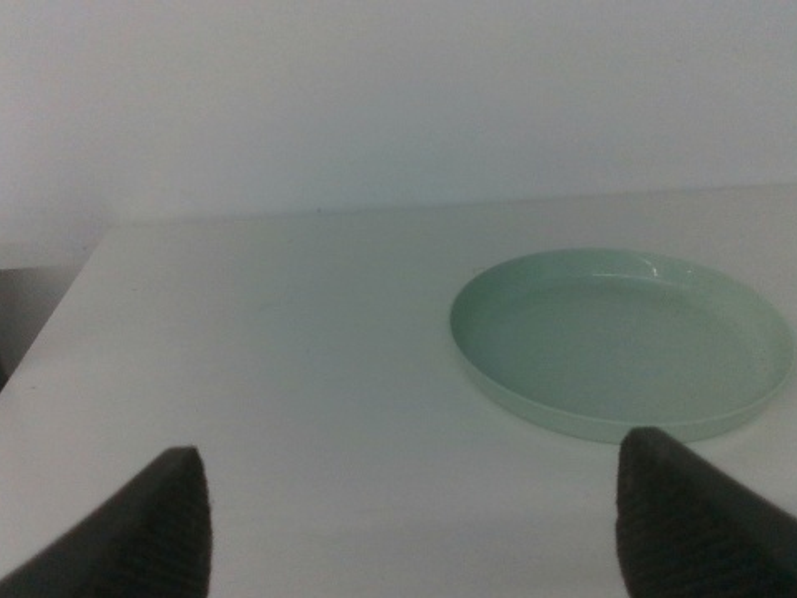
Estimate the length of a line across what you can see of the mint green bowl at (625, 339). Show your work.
True span ≈ 17.9 cm
Opposite edges: (457, 345), (792, 345)
Span in the image = 792 − 457 = 335 px
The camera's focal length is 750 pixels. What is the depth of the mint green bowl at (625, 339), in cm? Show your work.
Distance = focal length × true span / span in the image = 750 × 17.9 / 335 = 40.1 cm
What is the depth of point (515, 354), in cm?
42.7
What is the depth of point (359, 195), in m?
0.626
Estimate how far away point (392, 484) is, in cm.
34.5
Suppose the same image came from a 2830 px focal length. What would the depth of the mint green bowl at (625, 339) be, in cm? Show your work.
Distance = focal length × true span / span in the image = 2830 × 17.9 / 335 = 151.2 cm
